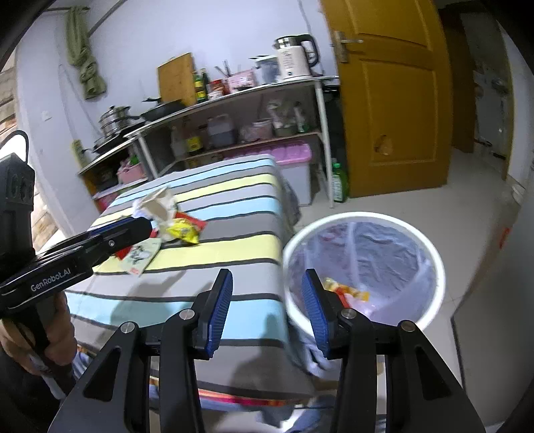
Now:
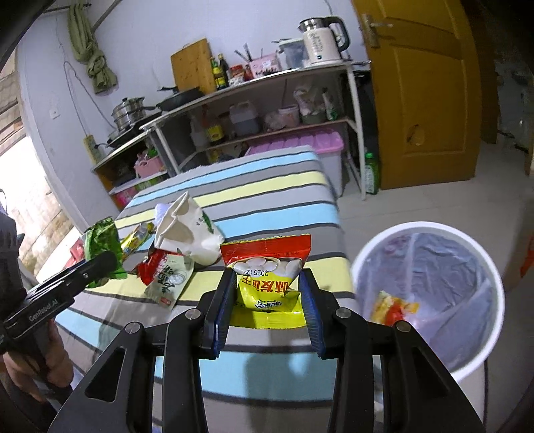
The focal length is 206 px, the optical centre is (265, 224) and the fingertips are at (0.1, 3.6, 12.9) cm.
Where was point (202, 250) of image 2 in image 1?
[167, 233]
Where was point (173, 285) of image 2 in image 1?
[142, 258]
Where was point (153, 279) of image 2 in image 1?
[127, 255]
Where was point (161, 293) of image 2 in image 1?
[132, 265]
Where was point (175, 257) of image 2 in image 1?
[146, 239]
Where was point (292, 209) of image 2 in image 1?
[240, 202]
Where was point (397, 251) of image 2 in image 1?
[336, 239]
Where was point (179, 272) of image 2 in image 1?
[147, 250]
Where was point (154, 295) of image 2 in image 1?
[127, 268]
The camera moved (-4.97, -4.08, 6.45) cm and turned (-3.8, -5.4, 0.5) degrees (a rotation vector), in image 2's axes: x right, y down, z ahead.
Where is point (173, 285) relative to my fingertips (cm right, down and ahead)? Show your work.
In image 1: (142, 258)
Lens distortion: large, but it has little effect on this depth
Corrected for the turn = (142, 258) rotated by (3.8, 5.4, -0.5) degrees = (168, 244)
Parallax in y = 244 - 285 = -41 px
Pixels from centre = 244 - 224 = 20 px
Depth = (focal length · move down - pixels from centre · move ahead) / parallax = (206 · (-4.08) - 20 · 6.45) / (-41) = (-840.48 - 129) / (-41) = -969.48 / (-41) = 23.6 cm
Right of the camera ≈ -11.8 cm
Down from the camera ≈ 7.8 cm
From the fingertips = (right, down, depth) - fingertips = (-11.8, 7.8, 23.6) - (0.1, 3.6, 12.9) = (-11.9, 4.2, 10.7) cm
Between the fingers? no
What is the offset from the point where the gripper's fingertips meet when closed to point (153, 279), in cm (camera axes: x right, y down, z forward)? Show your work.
In image 1: (127, 255)
Lens distortion: large, but it has little effect on this depth
Corrected for the turn = (127, 255) rotated by (3.8, 5.4, -0.5) degrees = (155, 241)
Parallax in y = 241 - 279 = -38 px
Pixels from centre = 241 - 224 = 17 px
Depth = (focal length · move down - pixels from centre · move ahead) / parallax = (206 · (-4.08) - 17 · 6.45) / (-38) = (-840.48 - 109.65) / (-38) = -950.13 / (-38) = 25.0 cm
Right of the camera ≈ -15.7 cm
Down from the camera ≈ 7.8 cm
From the fingertips = (right, down, depth) - fingertips = (-15.7, 7.8, 25.0) - (0.1, 3.6, 12.9) = (-15.8, 4.2, 12.1) cm
Between the fingers? no
